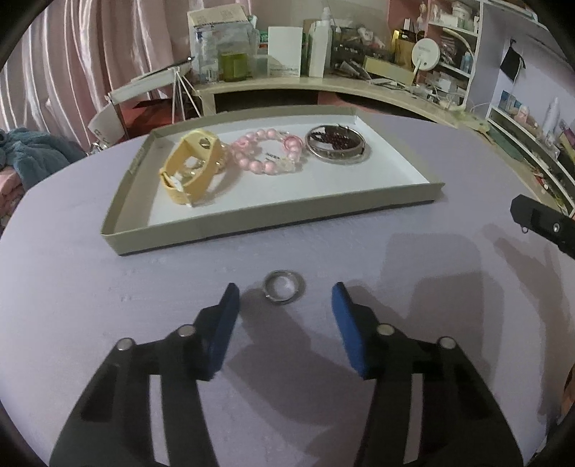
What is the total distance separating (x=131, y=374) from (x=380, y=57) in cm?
119.4

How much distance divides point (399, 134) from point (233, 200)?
0.284 metres

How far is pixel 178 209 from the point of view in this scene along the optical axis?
17.5 centimetres

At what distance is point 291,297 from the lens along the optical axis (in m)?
0.127

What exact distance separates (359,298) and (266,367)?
0.070m

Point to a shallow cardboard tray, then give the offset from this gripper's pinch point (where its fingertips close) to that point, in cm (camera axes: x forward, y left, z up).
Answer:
[273,222], offset (2.6, 0.9, 4.3)

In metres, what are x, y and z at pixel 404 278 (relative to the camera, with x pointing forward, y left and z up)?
(0.137, -0.083, -0.031)

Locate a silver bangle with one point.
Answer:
[336, 149]

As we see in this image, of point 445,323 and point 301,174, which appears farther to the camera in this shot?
point 301,174

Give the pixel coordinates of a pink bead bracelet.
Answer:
(267, 153)

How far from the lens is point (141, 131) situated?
1.626 feet

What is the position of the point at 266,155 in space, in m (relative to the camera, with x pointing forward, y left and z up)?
(0.229, 0.021, 0.086)

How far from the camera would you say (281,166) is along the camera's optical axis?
206 mm

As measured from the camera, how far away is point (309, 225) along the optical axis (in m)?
0.167

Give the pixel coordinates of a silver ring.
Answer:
[284,291]

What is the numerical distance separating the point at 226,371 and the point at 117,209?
155mm

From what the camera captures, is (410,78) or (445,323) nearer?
(445,323)

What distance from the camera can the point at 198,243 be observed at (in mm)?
154

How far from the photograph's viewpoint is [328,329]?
117 millimetres

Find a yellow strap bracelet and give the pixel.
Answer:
(192,166)

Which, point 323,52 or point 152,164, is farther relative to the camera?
point 323,52

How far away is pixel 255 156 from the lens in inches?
8.95
